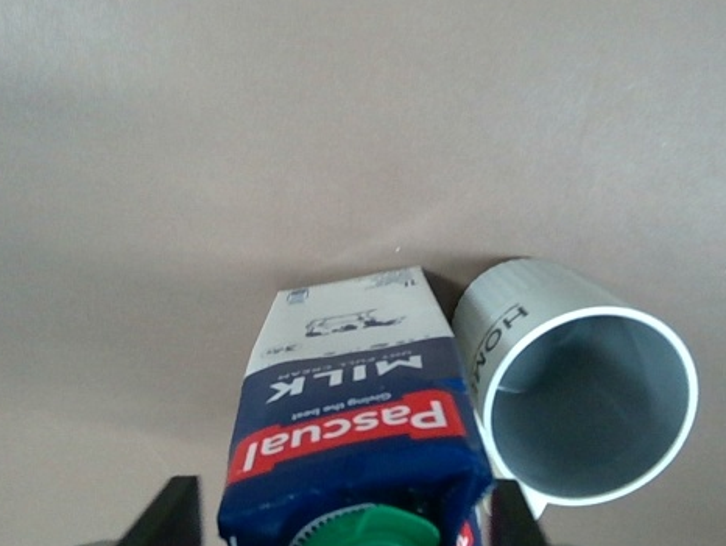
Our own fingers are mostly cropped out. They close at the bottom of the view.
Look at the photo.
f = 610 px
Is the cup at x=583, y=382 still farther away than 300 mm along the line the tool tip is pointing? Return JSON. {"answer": false}
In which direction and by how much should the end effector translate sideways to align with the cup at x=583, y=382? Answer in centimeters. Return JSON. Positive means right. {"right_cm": 11.0}
